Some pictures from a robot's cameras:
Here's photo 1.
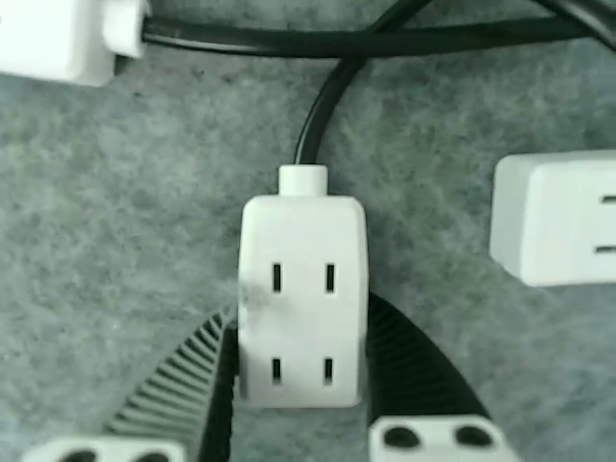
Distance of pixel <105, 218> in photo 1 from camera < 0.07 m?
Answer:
nope
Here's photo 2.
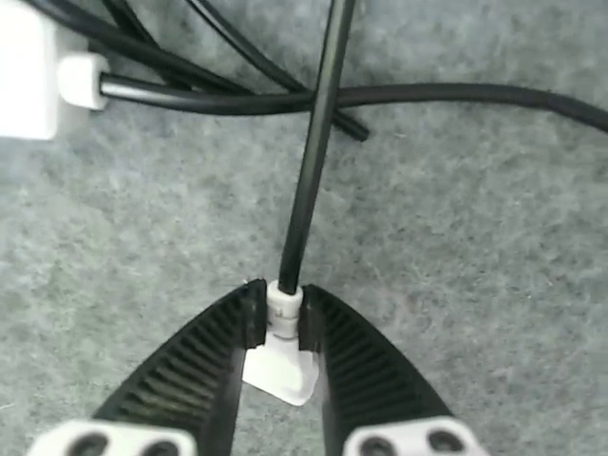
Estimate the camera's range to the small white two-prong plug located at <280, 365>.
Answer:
0.130 m or so.
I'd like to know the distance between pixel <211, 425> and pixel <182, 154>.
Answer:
Around 0.068 m.
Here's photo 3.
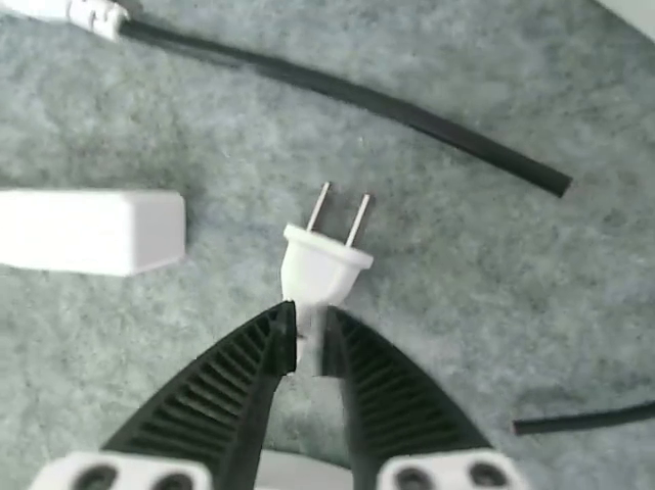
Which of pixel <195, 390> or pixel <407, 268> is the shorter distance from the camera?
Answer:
Pixel <195, 390> is nearer.
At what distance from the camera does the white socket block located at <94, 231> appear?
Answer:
0.115 m from the camera.
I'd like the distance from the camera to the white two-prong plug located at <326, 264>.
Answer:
The camera is 0.123 m from the white two-prong plug located at <326, 264>.
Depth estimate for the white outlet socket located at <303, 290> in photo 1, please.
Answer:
That's 0.099 m.
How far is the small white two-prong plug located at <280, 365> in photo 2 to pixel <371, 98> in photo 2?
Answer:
That's roughly 0.081 m.
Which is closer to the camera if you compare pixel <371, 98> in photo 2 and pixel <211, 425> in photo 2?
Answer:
Pixel <211, 425> in photo 2, by the look of it.
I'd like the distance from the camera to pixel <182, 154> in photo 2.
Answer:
0.115 m from the camera.
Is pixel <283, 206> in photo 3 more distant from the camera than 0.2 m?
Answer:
nope
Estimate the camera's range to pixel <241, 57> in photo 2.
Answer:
Looks like 0.105 m.
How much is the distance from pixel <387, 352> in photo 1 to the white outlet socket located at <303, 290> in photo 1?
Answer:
0.023 m or so.
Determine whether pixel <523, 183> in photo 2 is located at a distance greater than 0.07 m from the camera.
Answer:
yep
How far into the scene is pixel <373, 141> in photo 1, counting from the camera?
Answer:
Pixel <373, 141> in photo 1 sits about 0.114 m away.
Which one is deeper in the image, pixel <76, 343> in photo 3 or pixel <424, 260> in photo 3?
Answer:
Pixel <76, 343> in photo 3 is farther.
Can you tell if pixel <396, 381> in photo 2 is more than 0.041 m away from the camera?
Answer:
yep
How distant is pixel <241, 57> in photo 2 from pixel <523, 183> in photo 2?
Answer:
It's about 0.082 m.
